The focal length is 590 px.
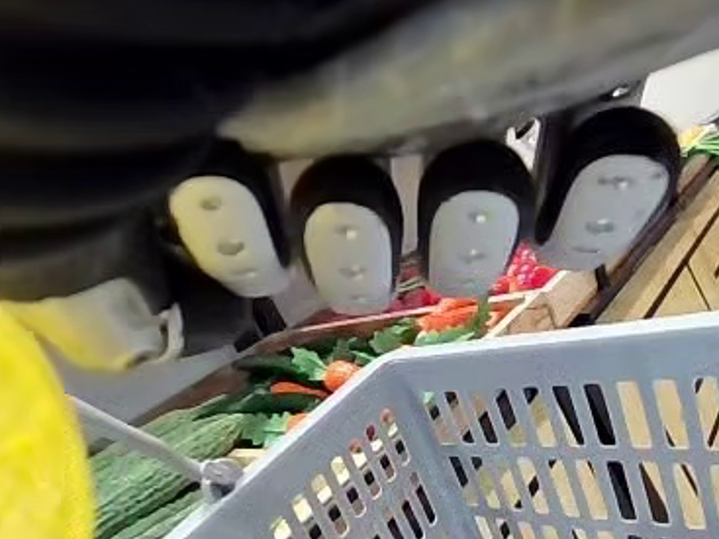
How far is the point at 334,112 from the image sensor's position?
0.07 metres

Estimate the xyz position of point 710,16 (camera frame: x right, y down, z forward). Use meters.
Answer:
(0.032, -0.023, 0.056)

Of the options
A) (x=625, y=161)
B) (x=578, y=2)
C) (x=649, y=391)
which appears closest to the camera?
(x=578, y=2)

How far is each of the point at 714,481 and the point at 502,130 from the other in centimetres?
24.8

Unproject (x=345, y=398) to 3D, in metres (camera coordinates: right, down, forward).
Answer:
(-0.007, 0.063, 0.281)

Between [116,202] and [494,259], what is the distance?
0.175 ft

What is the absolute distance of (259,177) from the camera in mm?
82

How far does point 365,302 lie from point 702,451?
222mm

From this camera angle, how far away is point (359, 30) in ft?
0.21

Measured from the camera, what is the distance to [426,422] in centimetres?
30.7

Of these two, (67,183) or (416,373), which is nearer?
(67,183)

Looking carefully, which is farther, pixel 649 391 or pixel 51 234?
pixel 649 391

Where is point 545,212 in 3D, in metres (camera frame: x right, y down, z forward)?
(0.028, -0.008, 0.090)

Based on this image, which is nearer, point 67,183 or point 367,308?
point 67,183

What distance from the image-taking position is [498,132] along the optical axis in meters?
0.08

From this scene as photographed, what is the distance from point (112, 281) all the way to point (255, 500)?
0.18m

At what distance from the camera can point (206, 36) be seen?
0.06 meters

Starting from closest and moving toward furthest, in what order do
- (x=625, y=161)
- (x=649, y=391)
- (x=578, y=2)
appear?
(x=578, y=2) → (x=625, y=161) → (x=649, y=391)

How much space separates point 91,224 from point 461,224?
1.92 inches

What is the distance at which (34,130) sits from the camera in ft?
0.21

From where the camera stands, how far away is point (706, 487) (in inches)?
9.91

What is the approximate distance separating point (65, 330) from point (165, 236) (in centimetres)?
2.0

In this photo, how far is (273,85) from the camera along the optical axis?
0.07m
